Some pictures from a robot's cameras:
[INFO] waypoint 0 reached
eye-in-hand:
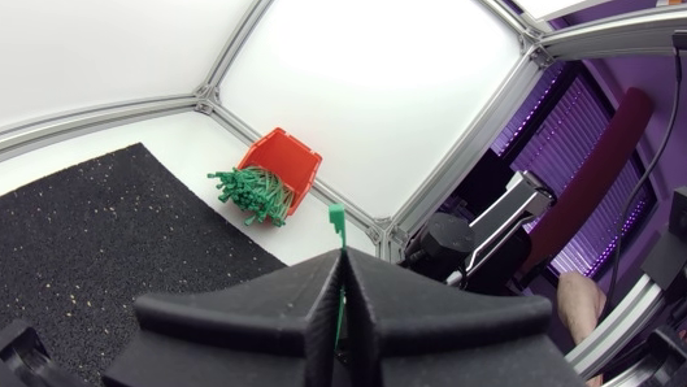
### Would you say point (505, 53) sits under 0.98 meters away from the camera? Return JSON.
{"value": true}

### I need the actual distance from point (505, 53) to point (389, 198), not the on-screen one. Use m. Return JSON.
{"value_m": 0.560}

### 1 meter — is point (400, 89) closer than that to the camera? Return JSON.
{"value": true}

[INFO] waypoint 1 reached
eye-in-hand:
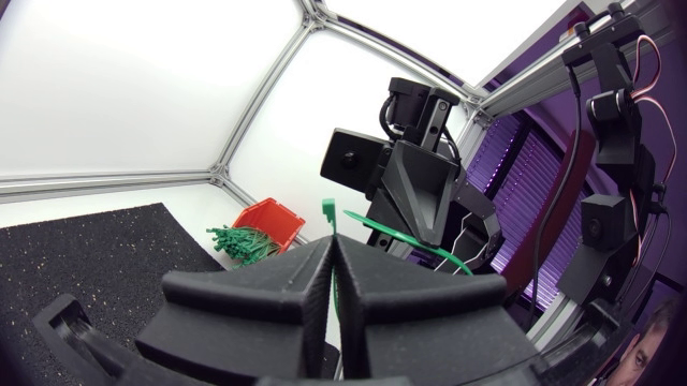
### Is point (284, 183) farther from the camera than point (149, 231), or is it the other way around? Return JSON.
{"value": "point (284, 183)"}

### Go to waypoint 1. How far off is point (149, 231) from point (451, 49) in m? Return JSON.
{"value_m": 0.910}

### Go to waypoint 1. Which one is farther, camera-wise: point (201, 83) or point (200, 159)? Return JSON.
{"value": "point (200, 159)"}

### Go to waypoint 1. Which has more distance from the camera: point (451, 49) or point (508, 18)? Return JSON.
{"value": "point (451, 49)"}

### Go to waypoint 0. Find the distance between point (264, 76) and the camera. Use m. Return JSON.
{"value_m": 0.795}

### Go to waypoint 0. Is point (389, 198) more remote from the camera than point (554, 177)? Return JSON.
{"value": false}

